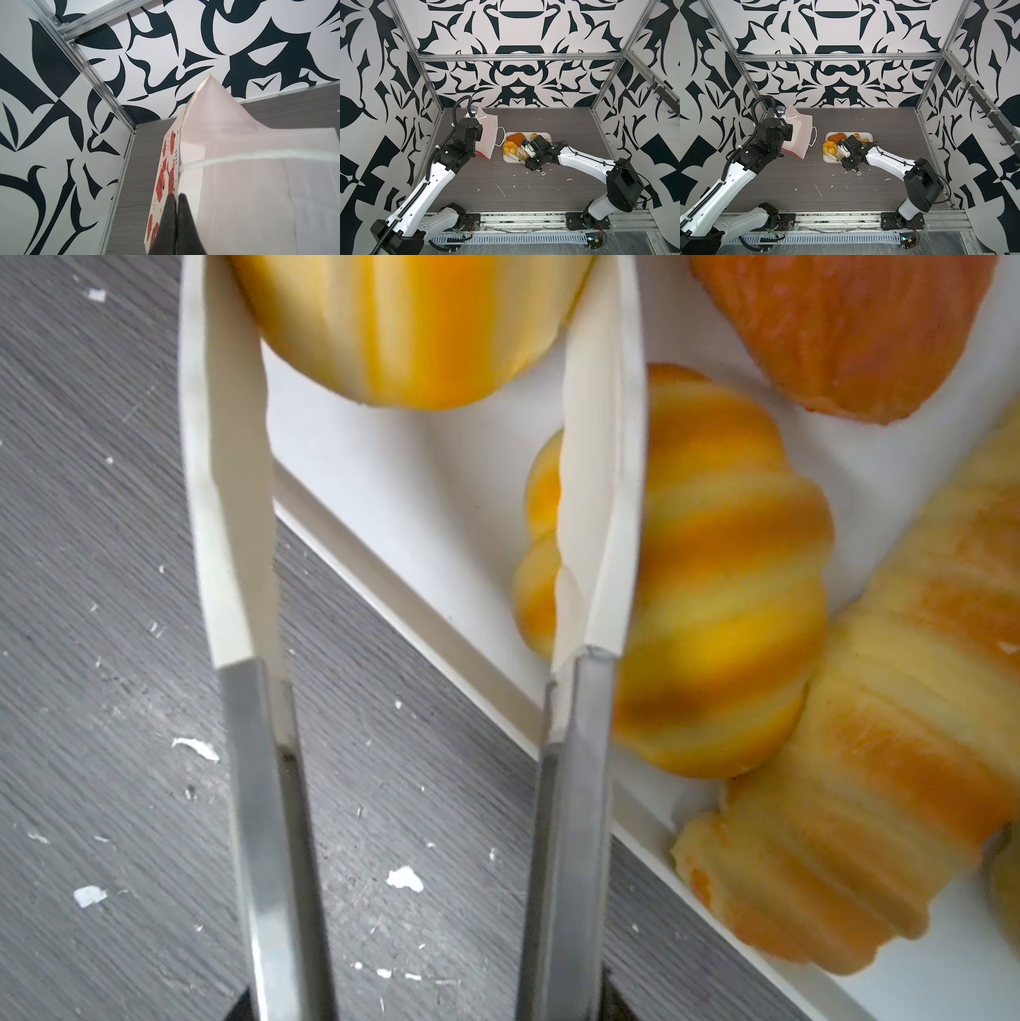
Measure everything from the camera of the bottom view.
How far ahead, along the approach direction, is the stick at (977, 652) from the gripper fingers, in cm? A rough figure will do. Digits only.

5

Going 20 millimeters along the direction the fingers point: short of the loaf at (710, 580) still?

Yes.

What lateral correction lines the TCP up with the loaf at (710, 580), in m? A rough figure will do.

0.05 to the right

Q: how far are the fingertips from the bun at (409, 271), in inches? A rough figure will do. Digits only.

4

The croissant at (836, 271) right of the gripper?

Yes.

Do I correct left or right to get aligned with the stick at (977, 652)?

right

